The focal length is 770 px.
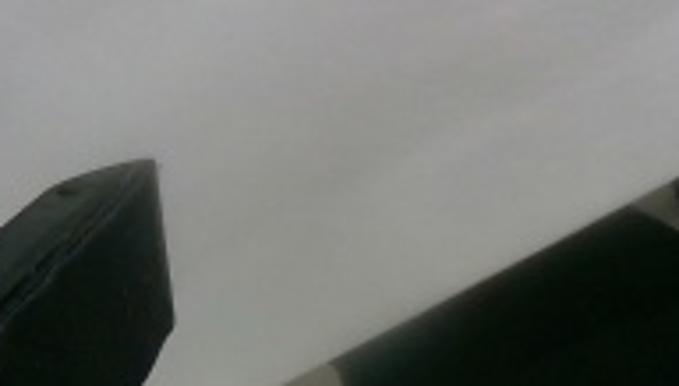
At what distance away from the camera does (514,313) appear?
0.293 metres

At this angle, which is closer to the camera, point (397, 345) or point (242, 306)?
point (242, 306)

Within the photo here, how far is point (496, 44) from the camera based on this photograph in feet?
0.588

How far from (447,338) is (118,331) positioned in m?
0.225

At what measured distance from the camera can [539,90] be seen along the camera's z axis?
181mm

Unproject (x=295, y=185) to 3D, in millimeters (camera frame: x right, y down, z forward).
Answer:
(-10, -2, 192)

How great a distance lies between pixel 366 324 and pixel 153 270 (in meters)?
0.108

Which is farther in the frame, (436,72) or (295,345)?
(295,345)

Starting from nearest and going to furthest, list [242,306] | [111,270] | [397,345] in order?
[111,270]
[242,306]
[397,345]

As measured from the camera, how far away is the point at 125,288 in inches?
3.58

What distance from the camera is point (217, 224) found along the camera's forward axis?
196mm

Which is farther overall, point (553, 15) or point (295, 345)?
point (295, 345)

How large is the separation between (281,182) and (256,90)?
0.023 meters

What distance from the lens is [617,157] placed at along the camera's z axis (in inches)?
7.26

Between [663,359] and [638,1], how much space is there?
6.27 inches

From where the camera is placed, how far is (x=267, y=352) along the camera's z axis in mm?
204

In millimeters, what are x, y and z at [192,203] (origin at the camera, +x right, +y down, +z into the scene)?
(-36, 2, 195)

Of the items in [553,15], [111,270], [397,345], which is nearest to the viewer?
[111,270]

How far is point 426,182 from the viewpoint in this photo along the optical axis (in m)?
0.189

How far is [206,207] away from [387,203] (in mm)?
45

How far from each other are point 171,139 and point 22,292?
122mm

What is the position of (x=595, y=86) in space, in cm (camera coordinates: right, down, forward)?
(6.2, -2.6, 18.0)

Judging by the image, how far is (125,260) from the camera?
0.300 ft
